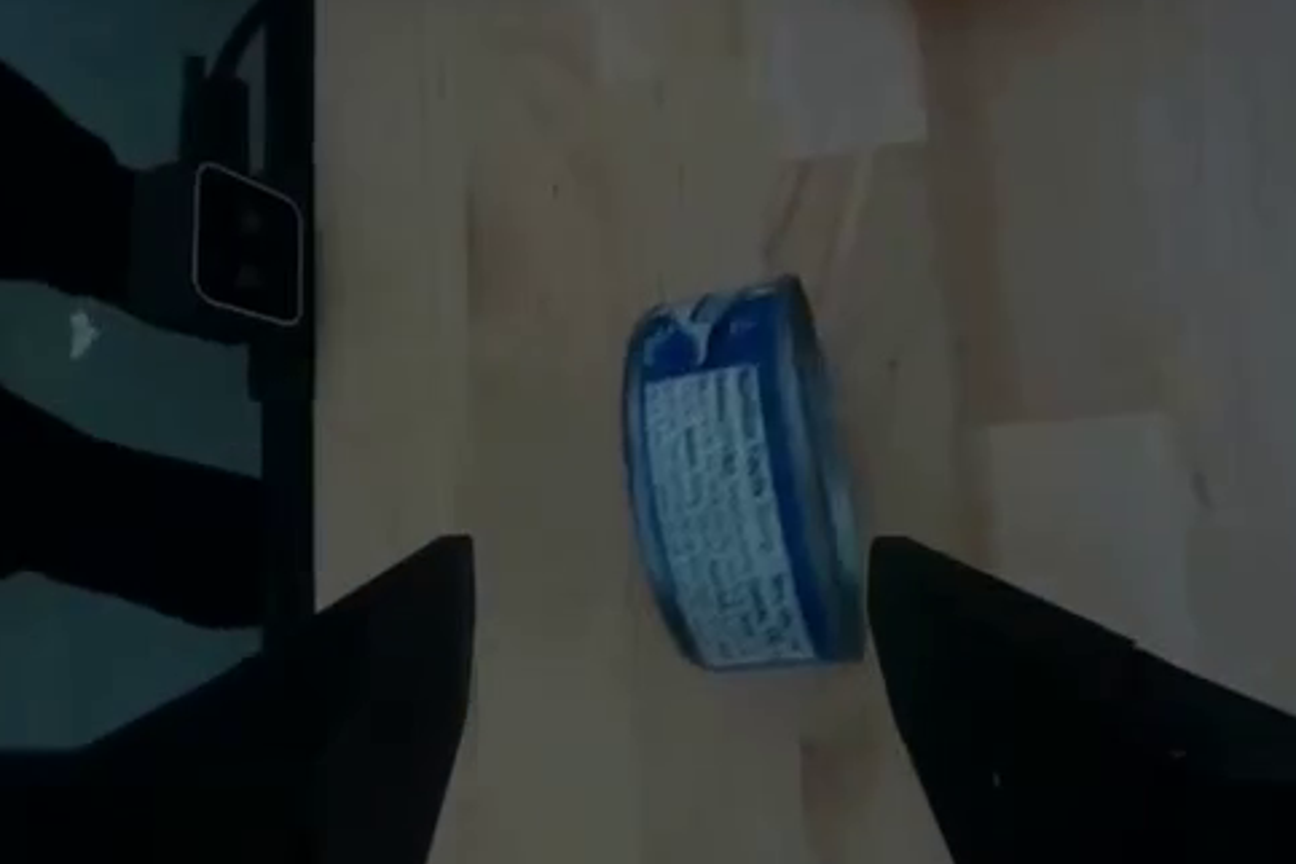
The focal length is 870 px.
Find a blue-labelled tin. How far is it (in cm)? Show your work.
Pixel: (744, 476)
Edge pixels: (701, 298), (775, 667)
Size in the image = √((775 − 701)² + (667 − 298)²) = 376 px
Actual size ≈ 6.7 cm
Depth = focal length × actual size / size in the image = 870 × 6.7 / 376 = 15.5 cm
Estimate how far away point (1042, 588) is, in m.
0.211
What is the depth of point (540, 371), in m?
0.261
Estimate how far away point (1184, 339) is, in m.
0.207
